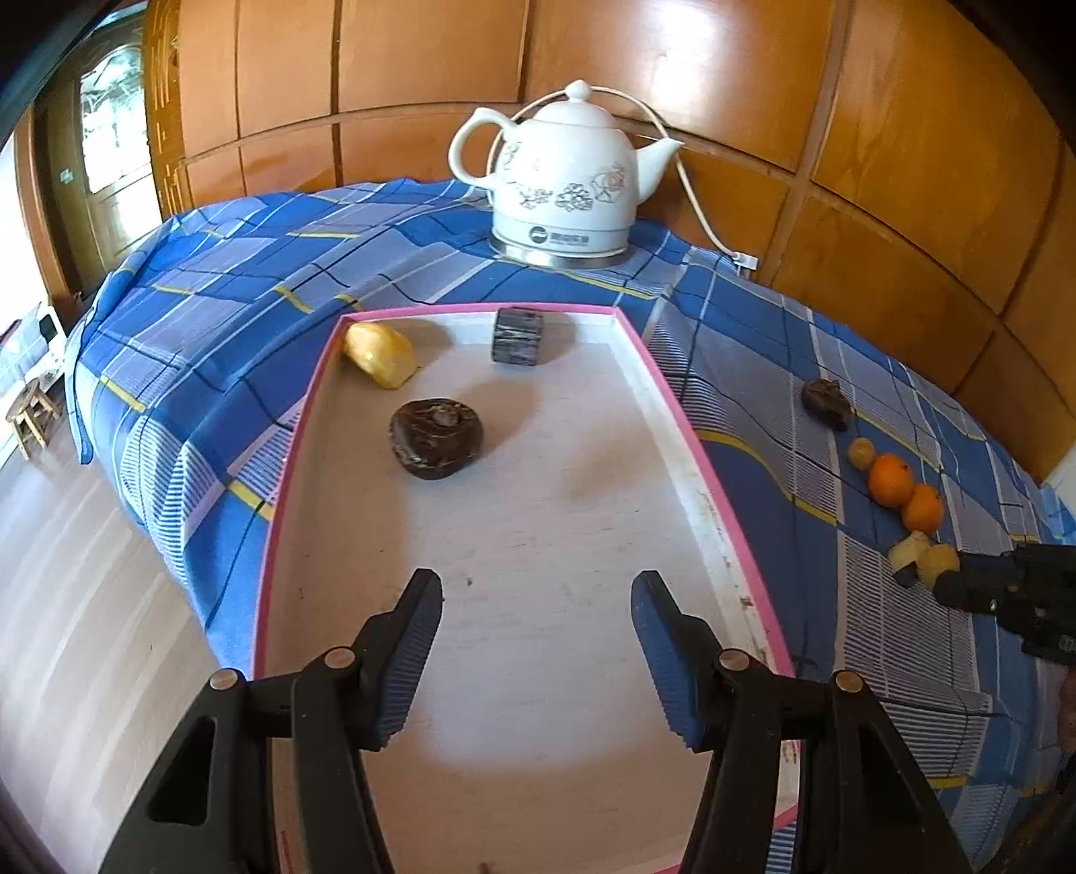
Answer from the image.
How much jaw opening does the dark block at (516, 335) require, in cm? That'd be about 3 cm.
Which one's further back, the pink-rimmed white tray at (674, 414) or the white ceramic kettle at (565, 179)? The white ceramic kettle is the farther one.
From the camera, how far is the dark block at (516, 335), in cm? I'd say 23 cm.
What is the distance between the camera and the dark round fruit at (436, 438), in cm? 18 cm from the camera.
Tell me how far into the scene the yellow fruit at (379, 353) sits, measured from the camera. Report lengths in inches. 9 in from the camera.
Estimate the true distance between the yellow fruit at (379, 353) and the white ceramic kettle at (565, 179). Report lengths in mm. Just about 243 mm.
